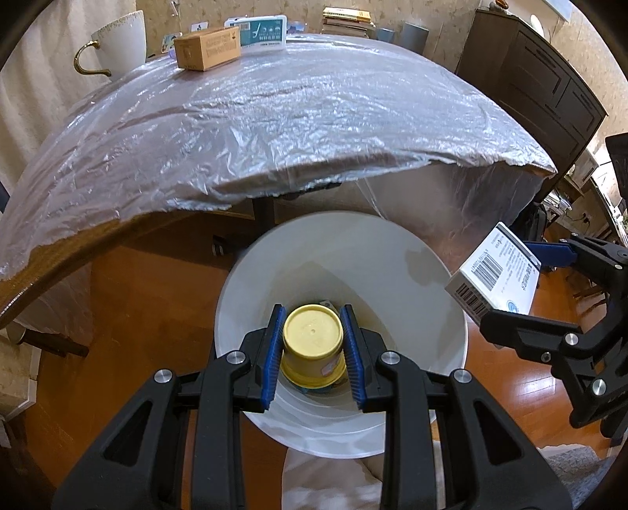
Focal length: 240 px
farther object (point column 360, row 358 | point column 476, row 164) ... Point column 476, row 164
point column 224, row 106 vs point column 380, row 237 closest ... Point column 224, row 106
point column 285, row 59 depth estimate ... 20.6 cm
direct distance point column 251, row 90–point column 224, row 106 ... 3.2 cm
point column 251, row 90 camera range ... 15.2 cm
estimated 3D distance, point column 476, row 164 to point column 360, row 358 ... 16.8 cm
